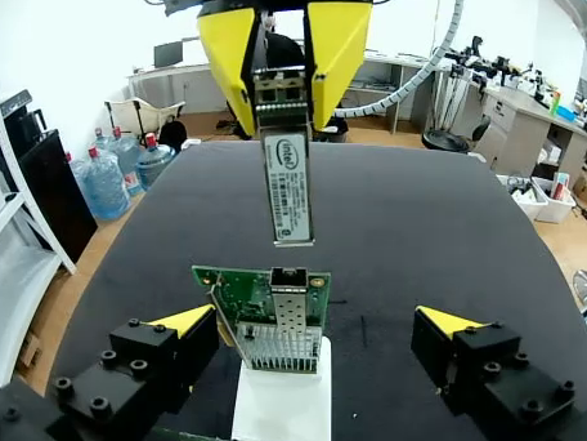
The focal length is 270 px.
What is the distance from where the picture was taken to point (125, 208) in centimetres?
157.1

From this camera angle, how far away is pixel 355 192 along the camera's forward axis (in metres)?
0.418

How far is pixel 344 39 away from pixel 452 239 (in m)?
0.332

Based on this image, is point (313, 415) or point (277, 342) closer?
point (277, 342)

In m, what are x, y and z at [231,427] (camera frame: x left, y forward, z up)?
(0.056, 0.176, -0.175)

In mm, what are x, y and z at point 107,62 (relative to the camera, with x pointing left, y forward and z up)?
(1700, 1682, 1366)

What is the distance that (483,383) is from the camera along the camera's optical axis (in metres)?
0.049

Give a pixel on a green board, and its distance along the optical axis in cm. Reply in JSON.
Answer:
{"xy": [227, 284], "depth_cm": 12.8}

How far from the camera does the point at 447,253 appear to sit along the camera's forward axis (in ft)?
1.036

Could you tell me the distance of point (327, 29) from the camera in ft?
0.302

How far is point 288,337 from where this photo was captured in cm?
15.1

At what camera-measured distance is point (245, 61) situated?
3.70 inches

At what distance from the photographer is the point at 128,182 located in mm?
1620

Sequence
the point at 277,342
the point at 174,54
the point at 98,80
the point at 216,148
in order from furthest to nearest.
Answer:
the point at 174,54, the point at 98,80, the point at 216,148, the point at 277,342

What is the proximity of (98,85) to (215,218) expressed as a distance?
233.2cm

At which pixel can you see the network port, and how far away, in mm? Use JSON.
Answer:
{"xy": [287, 284], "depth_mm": 117}

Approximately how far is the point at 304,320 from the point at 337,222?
243 mm

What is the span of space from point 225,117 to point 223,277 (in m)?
2.996

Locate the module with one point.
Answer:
(290, 172)

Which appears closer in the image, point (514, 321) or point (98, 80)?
point (514, 321)
